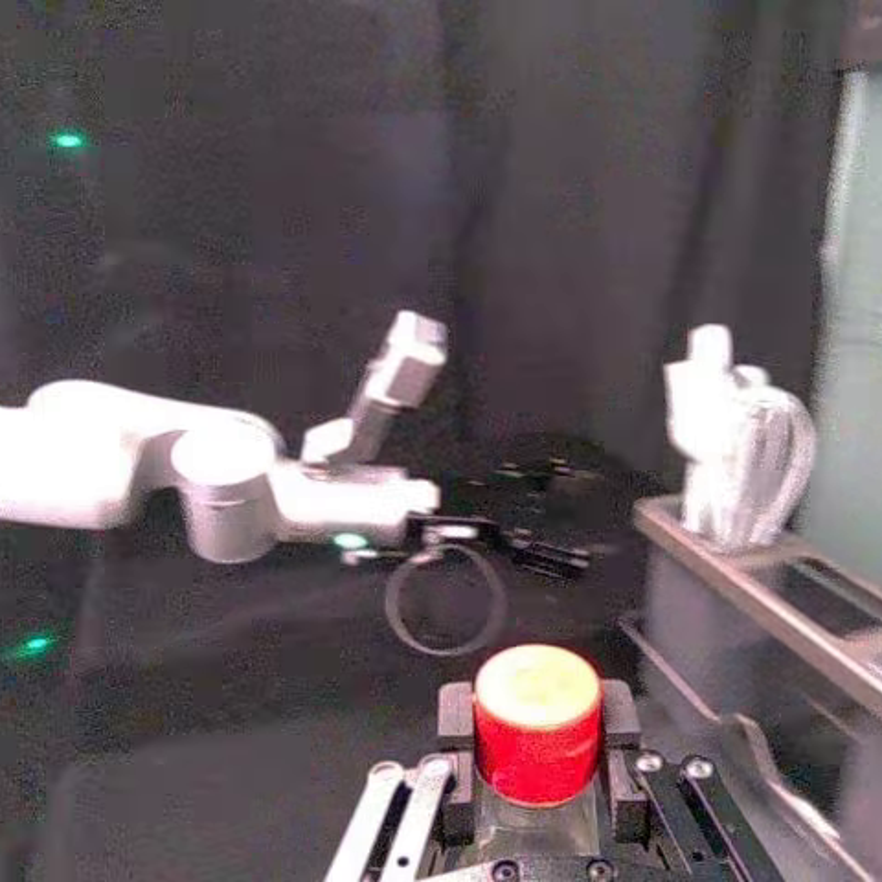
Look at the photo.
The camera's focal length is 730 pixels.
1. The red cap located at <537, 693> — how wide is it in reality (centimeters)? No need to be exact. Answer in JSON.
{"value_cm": 3}
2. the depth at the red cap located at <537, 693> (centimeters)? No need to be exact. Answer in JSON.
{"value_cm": 15}
